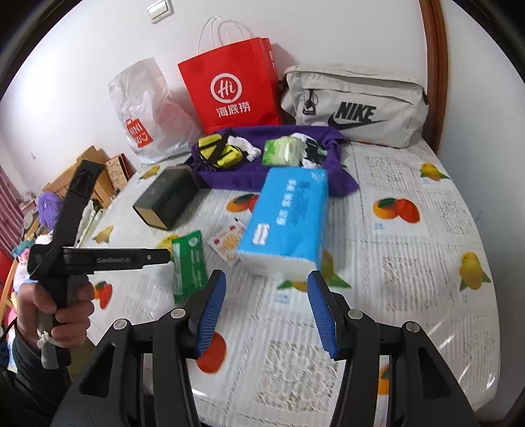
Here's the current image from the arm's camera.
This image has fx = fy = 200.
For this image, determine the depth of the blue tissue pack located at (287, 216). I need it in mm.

231 millimetres

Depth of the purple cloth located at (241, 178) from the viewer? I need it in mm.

356 millimetres

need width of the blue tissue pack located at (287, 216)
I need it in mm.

88 millimetres

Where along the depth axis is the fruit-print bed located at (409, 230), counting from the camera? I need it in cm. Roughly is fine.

24 centimetres

